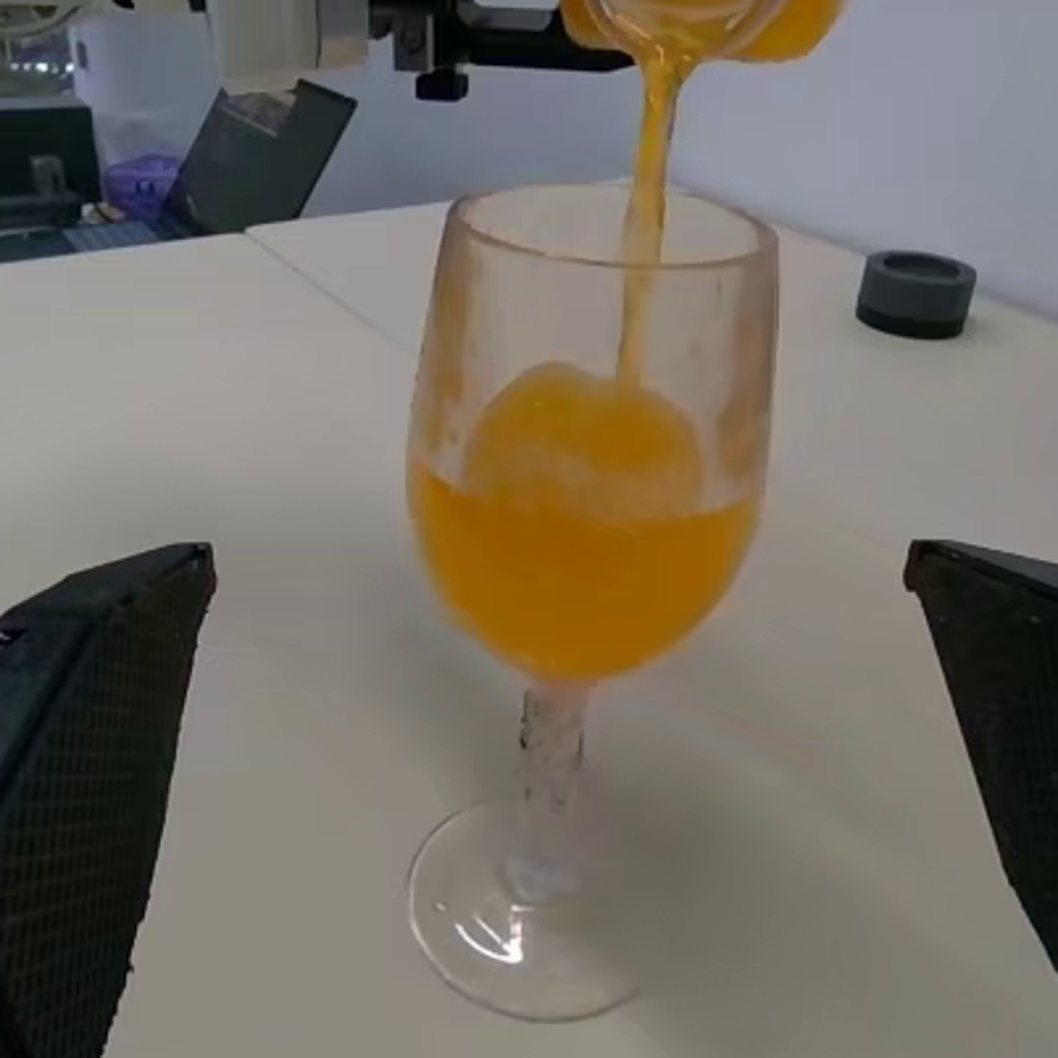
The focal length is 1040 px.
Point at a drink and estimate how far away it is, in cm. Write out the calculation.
Position in the image: (580, 554)
Endpoints: (458, 620), (695, 431)
Span in pixels = √((695 - 458)² + (620 - 431)²) = 303 px
True span ≈ 5.7 cm
Depth = focal length × true span / span in pixels = 1040 × 5.7 / 303 = 19.6 cm
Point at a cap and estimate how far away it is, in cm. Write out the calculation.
Position in the image: (919, 293)
Endpoints: (861, 284), (969, 306)
Span in pixels = √((969 - 861)² + (306 - 284)²) = 110 px
True span ≈ 6.0 cm
Depth = focal length × true span / span in pixels = 1040 × 6.0 / 110 = 56.7 cm
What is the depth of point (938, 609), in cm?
9.8
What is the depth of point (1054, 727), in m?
0.079
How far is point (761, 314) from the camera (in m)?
0.180
